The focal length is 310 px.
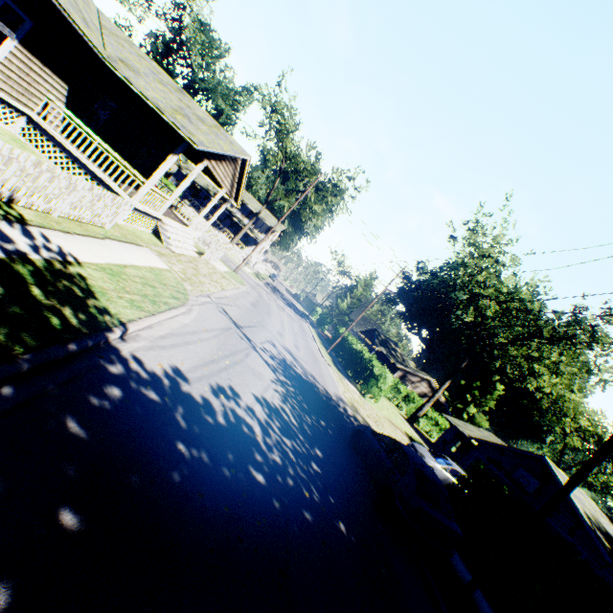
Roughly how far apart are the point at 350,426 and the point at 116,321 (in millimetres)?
10774

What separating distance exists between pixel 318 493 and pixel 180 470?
362 centimetres

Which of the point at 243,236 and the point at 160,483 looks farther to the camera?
the point at 243,236

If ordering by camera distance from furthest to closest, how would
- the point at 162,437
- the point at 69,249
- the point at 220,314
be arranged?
the point at 220,314, the point at 69,249, the point at 162,437

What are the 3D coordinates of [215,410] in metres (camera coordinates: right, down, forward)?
(-1.90, 2.16, 6.37)

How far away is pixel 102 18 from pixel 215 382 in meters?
19.7

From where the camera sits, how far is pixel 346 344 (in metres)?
37.6

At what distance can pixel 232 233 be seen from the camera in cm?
5744

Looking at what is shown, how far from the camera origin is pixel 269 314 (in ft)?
77.3

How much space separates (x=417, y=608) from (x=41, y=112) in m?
19.7

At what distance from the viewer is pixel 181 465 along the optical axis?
4.46 m

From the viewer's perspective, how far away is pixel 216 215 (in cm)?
2234

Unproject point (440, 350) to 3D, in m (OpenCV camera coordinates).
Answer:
(31.69, 10.34, 72.69)

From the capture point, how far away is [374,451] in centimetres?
995

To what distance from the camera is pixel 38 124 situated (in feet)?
39.3

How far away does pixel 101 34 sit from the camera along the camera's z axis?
42.5ft

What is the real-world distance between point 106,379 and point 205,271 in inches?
544

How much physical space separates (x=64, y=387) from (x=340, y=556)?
17.5 feet

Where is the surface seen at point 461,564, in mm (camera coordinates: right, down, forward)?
(4838, 8073, 9586)

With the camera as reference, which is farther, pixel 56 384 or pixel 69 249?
pixel 69 249

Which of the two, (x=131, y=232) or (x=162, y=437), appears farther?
(x=131, y=232)

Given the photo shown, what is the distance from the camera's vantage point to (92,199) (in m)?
9.04

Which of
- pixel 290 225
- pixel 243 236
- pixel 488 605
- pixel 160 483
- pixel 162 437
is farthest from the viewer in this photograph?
pixel 290 225
